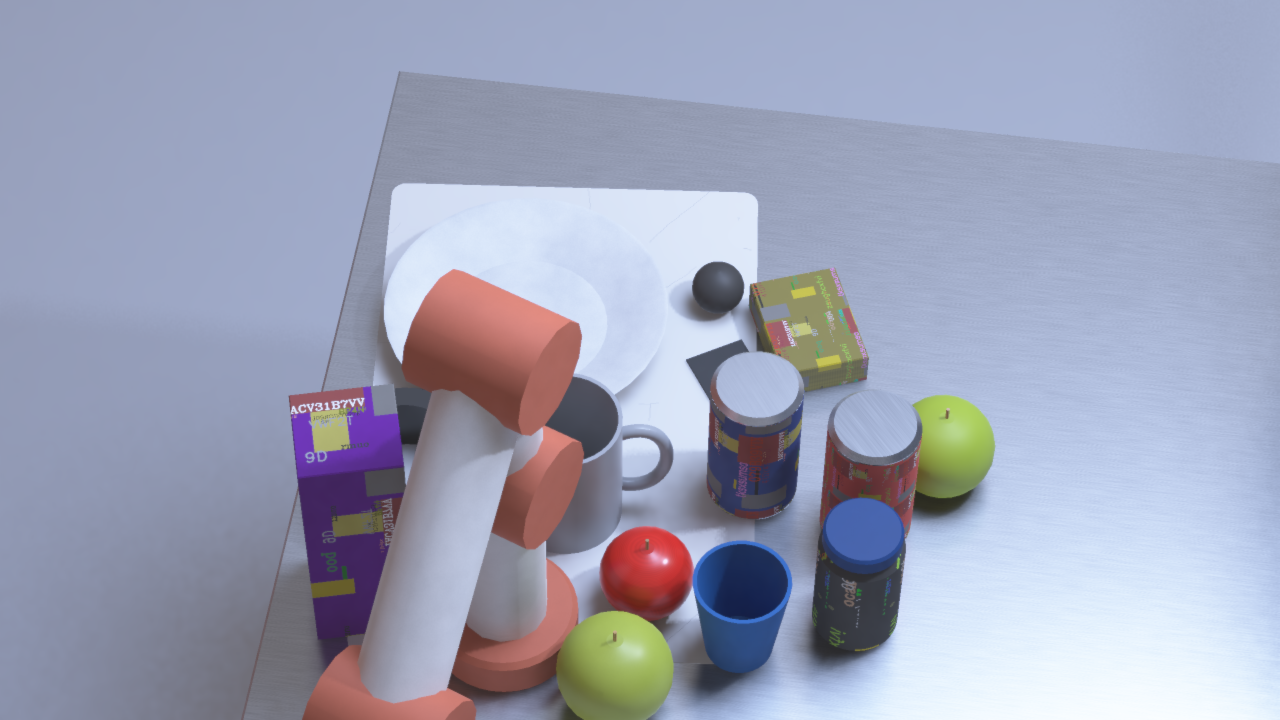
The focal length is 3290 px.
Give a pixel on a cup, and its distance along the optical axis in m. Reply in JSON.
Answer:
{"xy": [741, 603], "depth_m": 2.325}

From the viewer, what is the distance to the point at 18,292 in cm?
334.9

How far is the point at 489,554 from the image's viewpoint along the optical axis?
7.220 ft

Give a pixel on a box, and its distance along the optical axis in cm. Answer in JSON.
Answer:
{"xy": [347, 498], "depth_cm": 219.5}

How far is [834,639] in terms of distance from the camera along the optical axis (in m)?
2.31

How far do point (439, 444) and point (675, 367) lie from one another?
447 mm

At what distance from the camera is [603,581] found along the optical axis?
2.31m

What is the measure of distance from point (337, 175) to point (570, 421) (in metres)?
1.13

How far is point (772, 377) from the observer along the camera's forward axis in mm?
2316

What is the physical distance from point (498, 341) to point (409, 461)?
405 millimetres

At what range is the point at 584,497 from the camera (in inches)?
91.32

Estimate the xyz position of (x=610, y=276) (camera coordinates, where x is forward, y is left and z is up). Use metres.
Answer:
(2.517, 0.023, 0.064)

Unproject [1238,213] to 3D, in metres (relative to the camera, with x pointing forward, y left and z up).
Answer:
(2.574, -0.468, 0.115)

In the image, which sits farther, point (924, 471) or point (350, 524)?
point (924, 471)

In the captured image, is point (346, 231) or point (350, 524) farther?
point (346, 231)

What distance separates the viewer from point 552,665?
7.517 feet

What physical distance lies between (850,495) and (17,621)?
109.2 cm

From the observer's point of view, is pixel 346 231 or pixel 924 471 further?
pixel 346 231

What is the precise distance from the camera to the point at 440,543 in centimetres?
206.2
